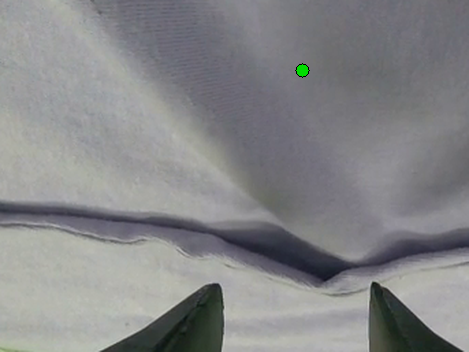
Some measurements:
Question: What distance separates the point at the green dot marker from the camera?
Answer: 12.0 cm.

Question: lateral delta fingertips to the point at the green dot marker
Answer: Right: 0.3 cm.

